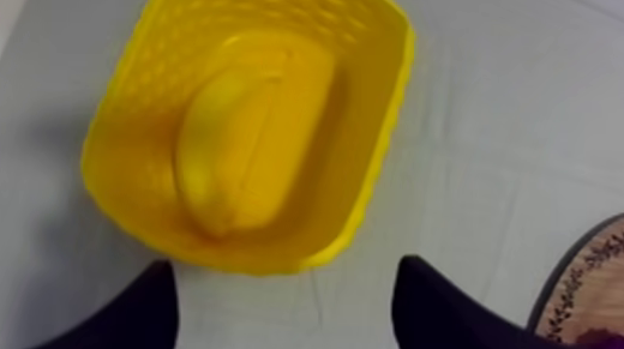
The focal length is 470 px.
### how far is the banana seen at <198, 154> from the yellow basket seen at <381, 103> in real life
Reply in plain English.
The distance separating the yellow basket seen at <381, 103> and the banana seen at <198, 154> is roughly 166 millimeters.

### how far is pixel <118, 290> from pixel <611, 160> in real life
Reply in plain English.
The distance separating pixel <611, 160> and pixel <118, 290> is roughly 509 millimeters.

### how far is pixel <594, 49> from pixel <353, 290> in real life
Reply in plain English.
The distance separating pixel <353, 290> and pixel <594, 49> is roughly 375 millimeters.

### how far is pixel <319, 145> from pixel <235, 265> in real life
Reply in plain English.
The distance separating pixel <235, 265> and pixel <319, 145> is roughly 155 millimeters.

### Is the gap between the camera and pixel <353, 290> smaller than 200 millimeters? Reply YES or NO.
NO

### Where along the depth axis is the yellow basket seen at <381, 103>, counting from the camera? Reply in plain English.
The yellow basket seen at <381, 103> lies at roughly 314 millimeters from the camera.

